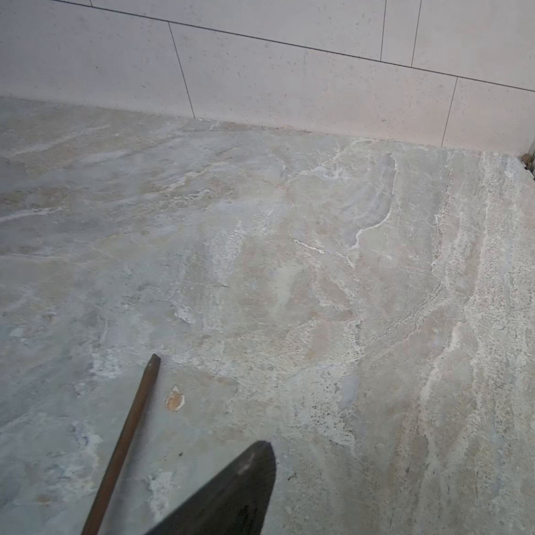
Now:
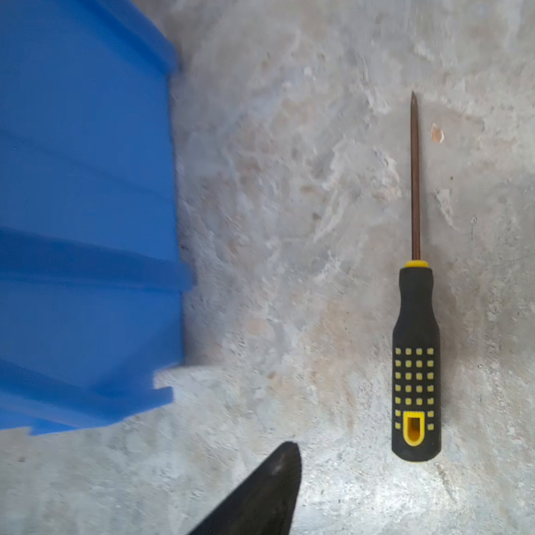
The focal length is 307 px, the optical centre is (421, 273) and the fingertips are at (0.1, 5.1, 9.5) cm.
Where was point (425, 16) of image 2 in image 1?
[196, 287]
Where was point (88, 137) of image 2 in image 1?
out of view
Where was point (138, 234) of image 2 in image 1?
out of view
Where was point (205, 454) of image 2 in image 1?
out of view
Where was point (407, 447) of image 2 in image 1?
out of view
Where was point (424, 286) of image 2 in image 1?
out of view
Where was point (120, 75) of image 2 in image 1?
out of view
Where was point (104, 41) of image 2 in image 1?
out of view
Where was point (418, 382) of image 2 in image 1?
out of view
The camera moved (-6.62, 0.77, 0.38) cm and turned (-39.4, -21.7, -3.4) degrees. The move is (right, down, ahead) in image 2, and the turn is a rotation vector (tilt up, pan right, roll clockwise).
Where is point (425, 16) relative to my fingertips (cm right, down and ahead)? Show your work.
In image 1: (196, 287)
Lens distortion: small
Without the rotation = (196, 287) rotated by (39.4, 21.7, 3.4) degrees = (320, 51)
Parallax in x = 320 - 425 = -105 px
Pixels from centre = 320 - 421 = -101 px
Depth = (focal length * move right - pixels from centre * move ahead) / parallax = (307 * (-6.62) - (-101) * 0.38) / (-105) = (-2032.34 - (-38.38)) / (-105) = -1993.96 / (-105) = 19.0 cm
Right of the camera: about 0.3 cm
Down from the camera: about -14.9 cm
From the fingertips = (right, down, depth) - fingertips = (0.3, -14.9, 19.0) - (0.1, 5.1, 9.5) = (0.2, -20.0, 9.5) cm
Between the fingers? no
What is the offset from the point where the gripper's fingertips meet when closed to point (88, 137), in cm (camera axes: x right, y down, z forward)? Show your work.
In image 1: out of view, so can't triangulate
Depth: about 15.0 cm
Right of the camera: about -16.3 cm
Down from the camera: about -6.3 cm
From the fingertips = (right, down, depth) - fingertips = (-16.3, -6.3, 15.0) - (0.1, 5.1, 9.5) = (-16.4, -11.4, 5.5) cm
Between the fingers? no
